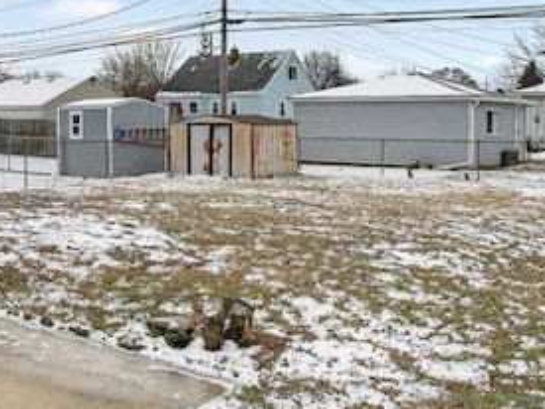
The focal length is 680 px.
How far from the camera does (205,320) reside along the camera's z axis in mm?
5176

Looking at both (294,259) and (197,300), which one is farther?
(294,259)

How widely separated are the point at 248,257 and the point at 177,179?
1120 centimetres

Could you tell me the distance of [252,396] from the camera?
4204mm

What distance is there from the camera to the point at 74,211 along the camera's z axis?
11.7 meters

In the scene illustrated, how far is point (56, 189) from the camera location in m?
16.1

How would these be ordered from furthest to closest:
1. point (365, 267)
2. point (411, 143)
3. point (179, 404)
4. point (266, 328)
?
point (411, 143) → point (365, 267) → point (266, 328) → point (179, 404)

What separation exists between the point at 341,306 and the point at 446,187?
39.0 ft

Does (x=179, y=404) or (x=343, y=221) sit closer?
(x=179, y=404)

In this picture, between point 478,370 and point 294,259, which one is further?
point 294,259

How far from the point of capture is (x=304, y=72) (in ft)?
138

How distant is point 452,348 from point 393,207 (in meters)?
8.15

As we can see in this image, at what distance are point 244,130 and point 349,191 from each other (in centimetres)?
448

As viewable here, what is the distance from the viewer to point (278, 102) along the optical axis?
1514 inches

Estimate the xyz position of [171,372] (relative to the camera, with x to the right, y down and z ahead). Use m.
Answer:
(-0.67, 1.07, 4.58)

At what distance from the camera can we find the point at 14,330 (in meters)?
5.30

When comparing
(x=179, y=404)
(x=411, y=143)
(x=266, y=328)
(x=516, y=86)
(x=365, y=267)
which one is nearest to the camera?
(x=179, y=404)

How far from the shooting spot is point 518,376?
4629 millimetres

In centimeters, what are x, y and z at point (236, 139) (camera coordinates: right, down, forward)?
(-105, -189, 1947)

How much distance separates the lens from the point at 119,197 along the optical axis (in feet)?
46.5

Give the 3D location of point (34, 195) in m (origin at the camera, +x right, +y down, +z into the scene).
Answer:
(-5.14, -0.21, 14.50)

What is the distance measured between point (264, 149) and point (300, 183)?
206cm

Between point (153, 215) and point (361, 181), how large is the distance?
8675mm
